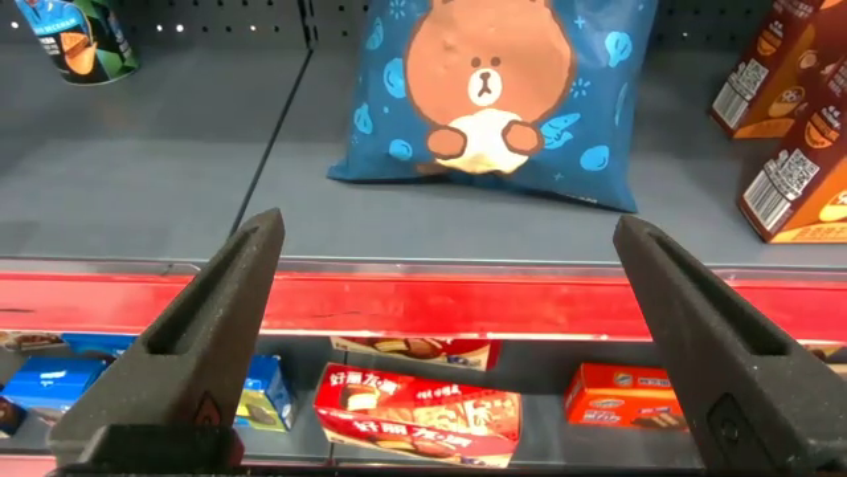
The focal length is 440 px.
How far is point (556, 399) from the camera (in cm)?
66.3
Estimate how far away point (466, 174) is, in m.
0.286
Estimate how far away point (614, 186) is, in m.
0.274
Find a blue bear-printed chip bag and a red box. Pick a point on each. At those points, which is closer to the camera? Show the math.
Blue bear-printed chip bag: pixel (495, 100), depth: about 23.9 cm
Red box: pixel (413, 416), depth: about 52.6 cm
Depths: 23.9 < 52.6
Closer to the camera: blue bear-printed chip bag
